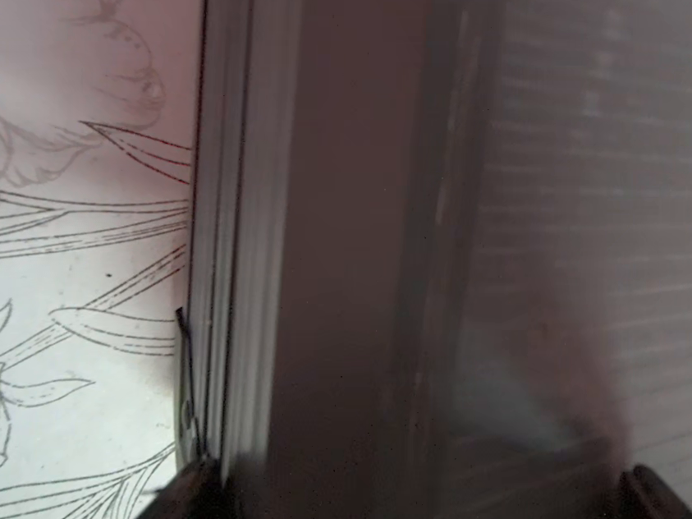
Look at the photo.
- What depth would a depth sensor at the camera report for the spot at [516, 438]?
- 3.3 inches
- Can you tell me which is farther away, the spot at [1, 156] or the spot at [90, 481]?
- The spot at [90, 481]
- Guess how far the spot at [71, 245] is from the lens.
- 5.8 inches
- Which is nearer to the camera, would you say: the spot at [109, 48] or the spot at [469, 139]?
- The spot at [469, 139]
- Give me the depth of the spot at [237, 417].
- 3.2 inches
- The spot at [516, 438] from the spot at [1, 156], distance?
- 4.9 inches
